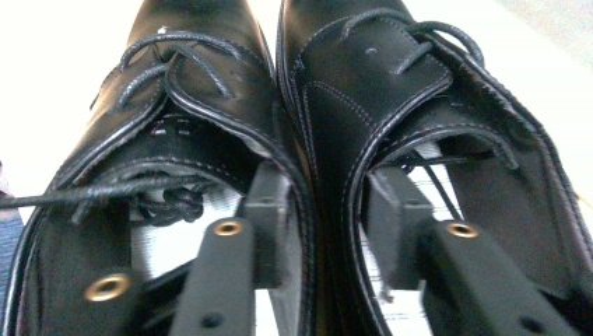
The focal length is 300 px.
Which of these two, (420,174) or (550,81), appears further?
(550,81)

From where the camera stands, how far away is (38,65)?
0.21 meters

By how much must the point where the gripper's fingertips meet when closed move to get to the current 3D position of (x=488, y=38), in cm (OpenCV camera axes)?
(14.2, -11.0, 12.3)

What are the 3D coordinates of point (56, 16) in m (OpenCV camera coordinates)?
(-0.183, -0.117, 0.232)

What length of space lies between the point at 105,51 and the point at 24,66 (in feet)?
0.18

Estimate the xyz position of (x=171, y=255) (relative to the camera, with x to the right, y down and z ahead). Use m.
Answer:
(-0.069, 0.048, 0.167)

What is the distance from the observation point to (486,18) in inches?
9.56

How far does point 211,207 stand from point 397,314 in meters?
0.12

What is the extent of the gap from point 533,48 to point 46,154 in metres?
0.35

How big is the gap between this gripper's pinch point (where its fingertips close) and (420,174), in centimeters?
8.4

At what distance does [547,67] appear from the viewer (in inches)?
8.86

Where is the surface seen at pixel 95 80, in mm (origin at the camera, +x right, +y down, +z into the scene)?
(-140, -62, 211)

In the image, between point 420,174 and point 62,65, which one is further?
point 62,65

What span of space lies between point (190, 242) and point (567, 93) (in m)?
0.28

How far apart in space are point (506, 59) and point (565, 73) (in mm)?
42

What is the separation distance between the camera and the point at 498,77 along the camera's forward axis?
0.22m

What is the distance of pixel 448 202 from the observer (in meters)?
0.17

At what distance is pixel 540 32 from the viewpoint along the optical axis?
0.24m

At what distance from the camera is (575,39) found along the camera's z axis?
23.6cm

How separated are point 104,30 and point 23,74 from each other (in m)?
0.06

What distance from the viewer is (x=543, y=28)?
0.24 metres

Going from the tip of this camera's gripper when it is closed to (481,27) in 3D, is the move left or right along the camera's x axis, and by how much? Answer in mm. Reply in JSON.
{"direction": "right", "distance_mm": 139}

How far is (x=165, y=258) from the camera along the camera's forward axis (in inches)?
6.56
